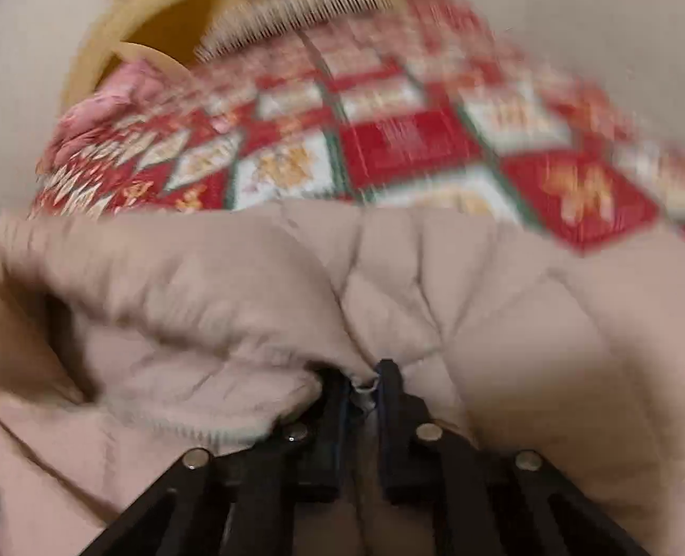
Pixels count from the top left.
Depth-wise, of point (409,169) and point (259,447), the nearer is point (259,447).
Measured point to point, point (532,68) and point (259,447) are 45.2 centimeters apart.
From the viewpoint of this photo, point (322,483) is 6.4 centimeters away.
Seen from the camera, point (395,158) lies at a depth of 21.1 centimeters.
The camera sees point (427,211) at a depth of 14.3 centimeters.
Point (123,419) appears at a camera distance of 10.8 centimeters.
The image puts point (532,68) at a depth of 28.9 centimeters.
